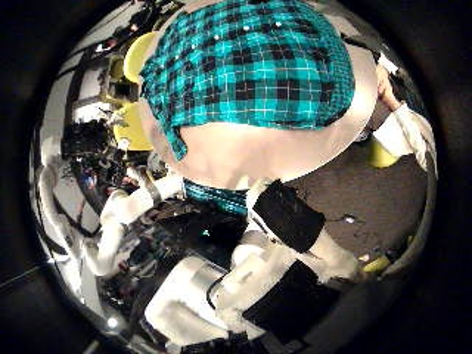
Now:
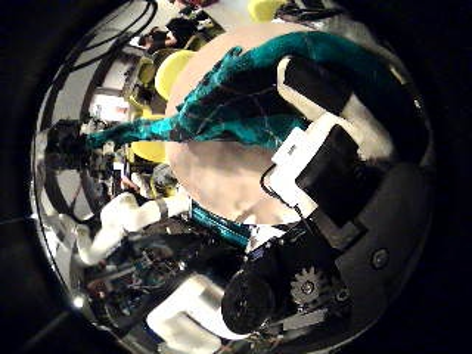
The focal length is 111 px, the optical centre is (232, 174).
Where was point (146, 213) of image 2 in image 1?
[138, 201]
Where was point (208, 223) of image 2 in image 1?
[205, 198]
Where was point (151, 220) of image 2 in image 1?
[145, 208]
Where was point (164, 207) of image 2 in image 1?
[155, 191]
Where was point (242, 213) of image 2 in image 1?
[231, 178]
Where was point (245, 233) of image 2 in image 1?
[241, 201]
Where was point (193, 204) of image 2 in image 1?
[185, 181]
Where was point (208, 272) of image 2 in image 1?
[209, 249]
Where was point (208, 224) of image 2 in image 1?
[205, 199]
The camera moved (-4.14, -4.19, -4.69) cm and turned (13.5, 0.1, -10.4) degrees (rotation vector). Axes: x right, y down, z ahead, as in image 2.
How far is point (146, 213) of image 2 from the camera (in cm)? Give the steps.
Match in image 1: (138, 201)
Lens distortion: too large to triangulate
Estimated depth ≈ 36.3 cm
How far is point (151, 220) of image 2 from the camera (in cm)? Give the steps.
Match in image 1: (145, 208)
Lens distortion: too large to triangulate
Estimated depth ≈ 37.2 cm
